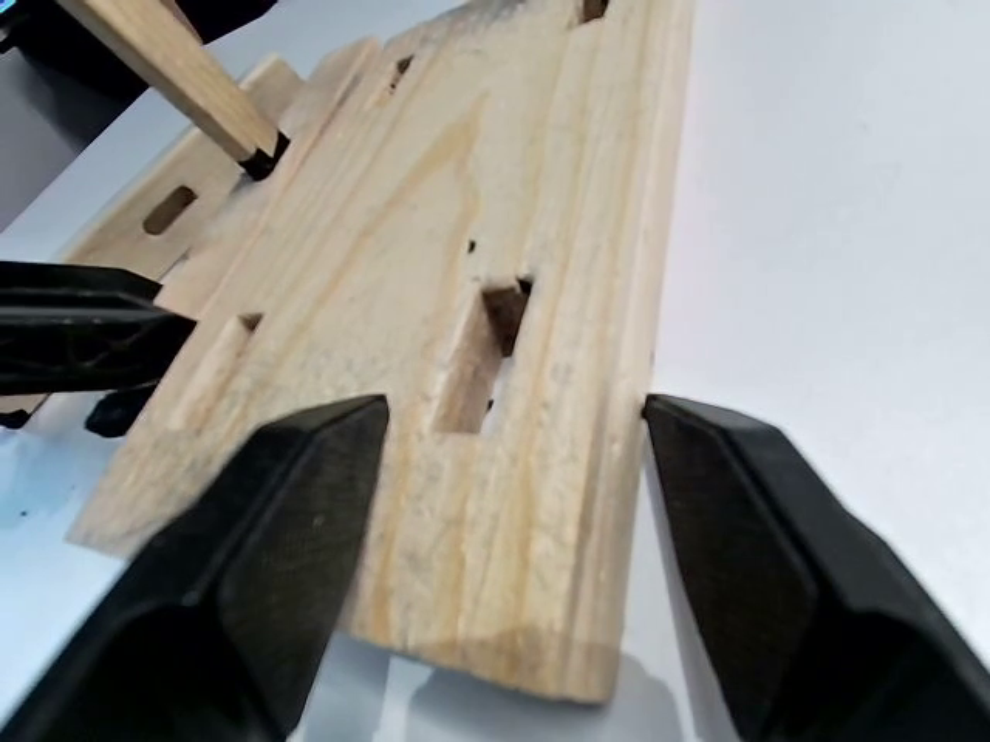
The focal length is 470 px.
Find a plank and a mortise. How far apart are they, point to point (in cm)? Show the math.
Plank: pixel (143, 31), depth: about 15.8 cm
Mortise: pixel (183, 197), depth: about 25.3 cm
Gap in the image plane: about 5.1 cm
Depth gap = 25.3 - 15.8 = 9.5 cm
Straight-line distance = sqrt(gap in the image plane^2 + depth gap^2) = sqrt(5.1^2 + 9.5^2) = 10.8 cm
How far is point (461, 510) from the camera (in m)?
0.086
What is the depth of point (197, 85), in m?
0.177
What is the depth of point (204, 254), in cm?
19.2
